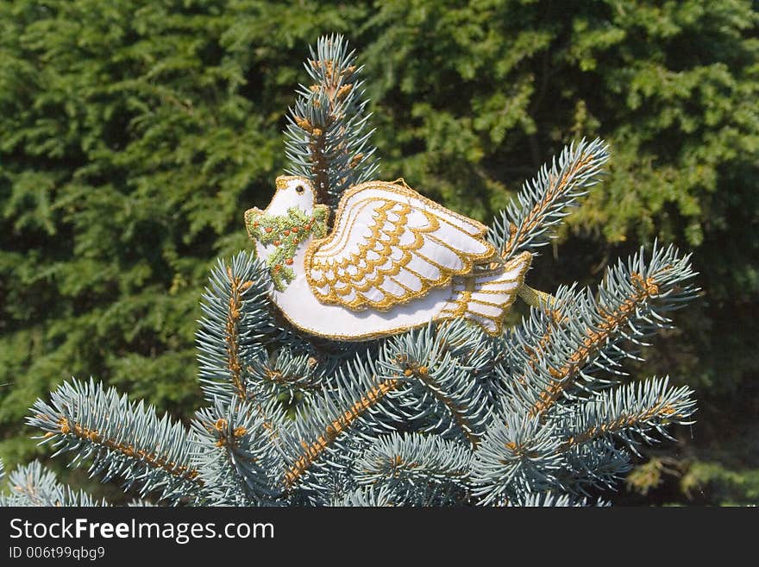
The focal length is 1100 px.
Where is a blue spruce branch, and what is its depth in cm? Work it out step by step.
Position in the image: (118, 439)
Opposite edges: (39, 400), (201, 481)
Apparent size = √((201 − 39)² + (481 − 400)²) = 181 px
Real size ≈ 8.4 cm
Distance = focal length × real size / apparent size = 1100 × 8.4 / 181 = 51.0 cm
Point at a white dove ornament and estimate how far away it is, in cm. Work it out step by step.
Position in the image: (379, 261)
Opposite edges: (250, 236), (522, 285)
Apparent size = √((522 − 250)² + (285 − 236)²) = 276 px
Real size ≈ 15.3 cm
Distance = focal length × real size / apparent size = 1100 × 15.3 / 276 = 61.0 cm
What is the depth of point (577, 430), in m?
0.531
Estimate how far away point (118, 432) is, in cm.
50.2
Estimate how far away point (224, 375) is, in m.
0.566
